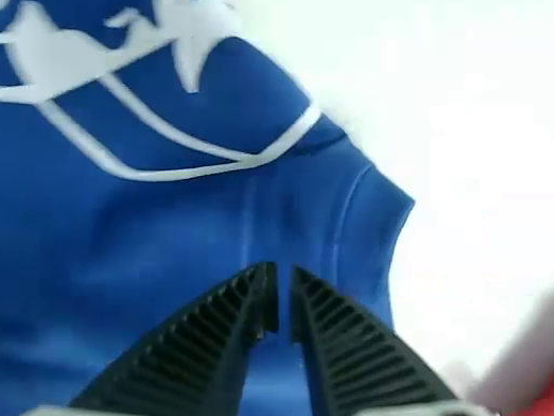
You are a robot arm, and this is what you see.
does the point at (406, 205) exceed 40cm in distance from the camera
no
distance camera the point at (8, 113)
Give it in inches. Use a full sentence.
The distance from the camera to the point at (8, 113) is 6.1in.
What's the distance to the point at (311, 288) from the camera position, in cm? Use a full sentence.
In this image, the depth of the point at (311, 288) is roughly 12.0cm.
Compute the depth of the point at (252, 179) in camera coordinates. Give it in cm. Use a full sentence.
Relative to the camera, the point at (252, 179) sits at a depth of 16.8cm.
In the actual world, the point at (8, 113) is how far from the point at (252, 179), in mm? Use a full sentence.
In the real scene, the point at (8, 113) and the point at (252, 179) are separated by 78mm, point to point.
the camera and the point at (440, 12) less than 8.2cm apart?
no
